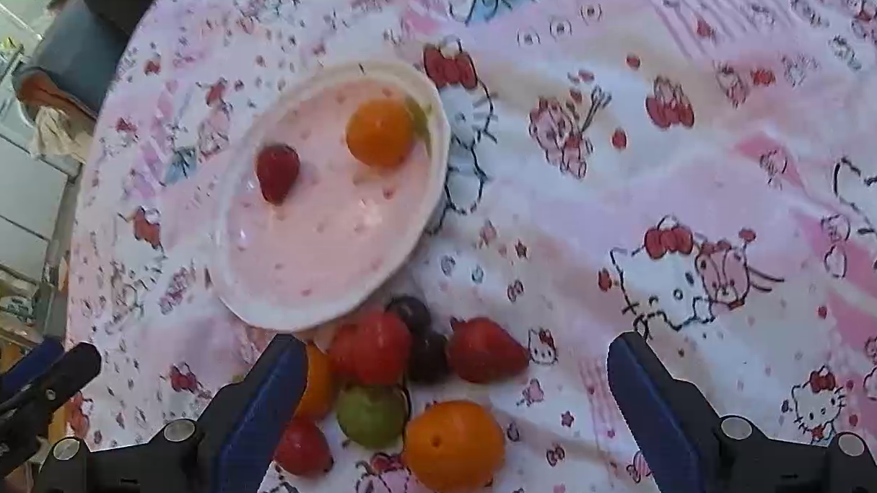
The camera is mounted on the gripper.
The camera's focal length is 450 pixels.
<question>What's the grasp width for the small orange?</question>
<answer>4.4cm</answer>
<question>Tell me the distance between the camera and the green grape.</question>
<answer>19.6cm</answer>
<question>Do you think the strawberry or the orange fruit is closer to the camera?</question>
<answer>the orange fruit</answer>
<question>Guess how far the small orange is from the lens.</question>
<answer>26.4cm</answer>
